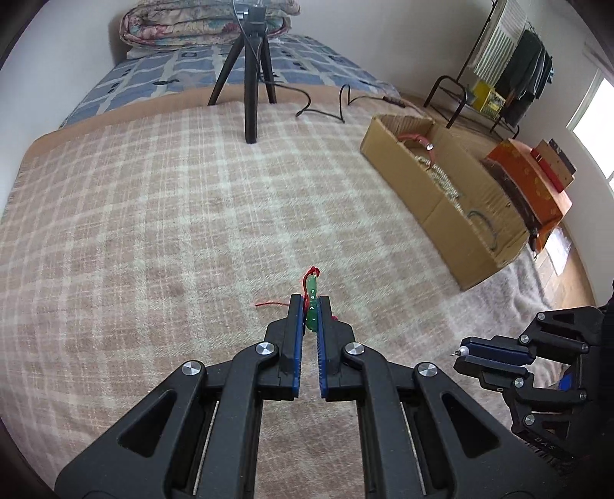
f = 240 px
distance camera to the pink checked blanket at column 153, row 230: 0.20 meters
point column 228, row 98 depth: 0.35 meters
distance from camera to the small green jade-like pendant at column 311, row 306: 0.12 meters
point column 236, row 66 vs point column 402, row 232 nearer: point column 402, row 232
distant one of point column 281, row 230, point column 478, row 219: point column 478, row 219
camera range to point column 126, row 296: 0.16 meters
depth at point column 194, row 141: 0.27 meters
